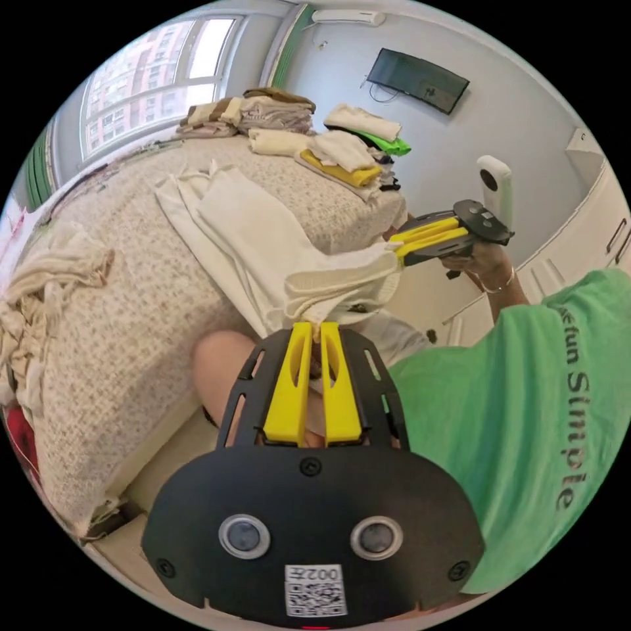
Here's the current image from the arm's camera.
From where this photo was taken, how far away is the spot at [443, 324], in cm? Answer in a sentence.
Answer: From the lens, the spot at [443, 324] is about 121.4 cm away.
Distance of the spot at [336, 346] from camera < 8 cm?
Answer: No.
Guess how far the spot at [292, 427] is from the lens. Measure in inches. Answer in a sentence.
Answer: Along the camera's viewing axis, the spot at [292, 427] is 2.4 in out.
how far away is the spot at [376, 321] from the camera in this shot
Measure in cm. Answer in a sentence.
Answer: From the lens, the spot at [376, 321] is about 34.0 cm away.
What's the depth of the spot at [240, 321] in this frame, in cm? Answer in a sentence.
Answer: The distance between the lens and the spot at [240, 321] is 31.9 cm.
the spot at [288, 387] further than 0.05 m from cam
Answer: Yes.
